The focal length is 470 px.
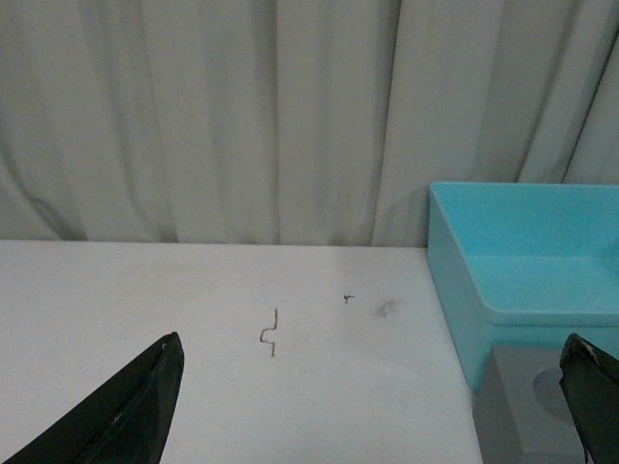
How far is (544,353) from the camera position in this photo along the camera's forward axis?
33.4 cm

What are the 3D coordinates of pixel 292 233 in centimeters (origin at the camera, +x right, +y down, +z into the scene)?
(-2.2, 0.2, 60.4)

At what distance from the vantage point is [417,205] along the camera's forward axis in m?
0.567

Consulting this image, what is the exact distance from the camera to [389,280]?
1.792ft

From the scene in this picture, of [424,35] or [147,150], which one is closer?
[424,35]

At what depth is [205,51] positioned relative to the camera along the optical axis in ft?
1.528

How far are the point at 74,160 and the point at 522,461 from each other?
1.736 ft

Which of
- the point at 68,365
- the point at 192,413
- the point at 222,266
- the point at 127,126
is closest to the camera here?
the point at 192,413

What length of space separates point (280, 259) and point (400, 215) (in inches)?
6.28

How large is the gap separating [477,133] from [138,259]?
0.433m

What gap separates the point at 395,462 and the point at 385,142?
0.324m

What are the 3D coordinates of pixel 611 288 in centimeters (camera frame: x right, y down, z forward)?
(35.4, 6.6, 53.1)

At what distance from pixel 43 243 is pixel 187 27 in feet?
1.180

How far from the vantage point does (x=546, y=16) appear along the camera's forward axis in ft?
1.487

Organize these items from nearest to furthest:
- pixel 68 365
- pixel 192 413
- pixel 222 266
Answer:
1. pixel 192 413
2. pixel 68 365
3. pixel 222 266

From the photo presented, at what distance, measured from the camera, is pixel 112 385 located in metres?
0.081

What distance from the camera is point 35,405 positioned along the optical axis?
0.397 metres

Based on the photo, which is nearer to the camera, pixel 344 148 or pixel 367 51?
pixel 367 51

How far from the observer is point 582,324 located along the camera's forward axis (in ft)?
1.126

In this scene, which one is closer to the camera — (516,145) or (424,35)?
(424,35)

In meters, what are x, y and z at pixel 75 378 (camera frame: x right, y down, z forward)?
(-0.213, 0.133, 0.423)

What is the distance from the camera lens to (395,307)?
504 mm

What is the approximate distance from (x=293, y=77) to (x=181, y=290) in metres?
0.264
